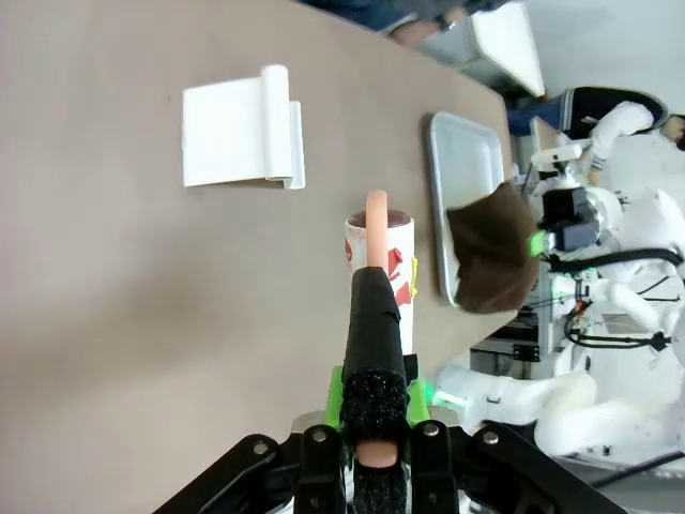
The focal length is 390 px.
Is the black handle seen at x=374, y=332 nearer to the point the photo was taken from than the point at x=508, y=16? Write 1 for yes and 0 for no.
1
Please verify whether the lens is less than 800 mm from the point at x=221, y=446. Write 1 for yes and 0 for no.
1
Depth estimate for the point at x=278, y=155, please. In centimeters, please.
34.1 cm
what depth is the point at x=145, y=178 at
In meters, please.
0.332 m
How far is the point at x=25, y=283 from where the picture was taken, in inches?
10.0 in
